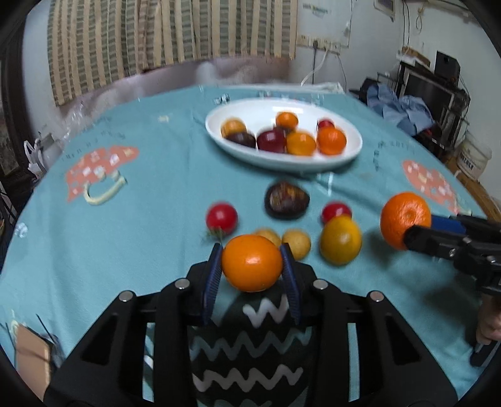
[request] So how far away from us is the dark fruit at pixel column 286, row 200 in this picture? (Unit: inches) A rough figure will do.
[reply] 7 in
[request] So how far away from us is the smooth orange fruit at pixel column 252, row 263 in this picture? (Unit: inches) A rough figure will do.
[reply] 4 in
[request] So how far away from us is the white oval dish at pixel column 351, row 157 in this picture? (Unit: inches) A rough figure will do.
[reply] 9 in
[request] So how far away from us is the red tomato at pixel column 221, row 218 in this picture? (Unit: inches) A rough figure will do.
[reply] 6 in
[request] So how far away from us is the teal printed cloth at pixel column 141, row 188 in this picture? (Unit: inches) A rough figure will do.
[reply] 8 in
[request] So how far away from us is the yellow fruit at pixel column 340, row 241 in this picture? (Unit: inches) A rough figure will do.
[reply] 5 in
